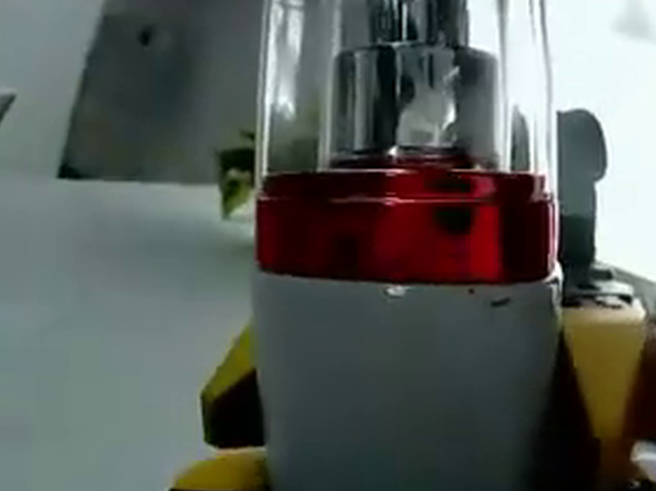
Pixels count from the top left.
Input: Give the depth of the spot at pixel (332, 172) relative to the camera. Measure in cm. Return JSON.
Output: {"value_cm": 7.0}
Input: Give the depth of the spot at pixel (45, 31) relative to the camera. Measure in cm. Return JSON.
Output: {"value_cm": 230.6}
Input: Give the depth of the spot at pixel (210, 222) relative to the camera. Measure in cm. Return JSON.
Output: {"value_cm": 129.5}
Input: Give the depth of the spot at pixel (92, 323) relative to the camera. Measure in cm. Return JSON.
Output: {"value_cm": 62.4}
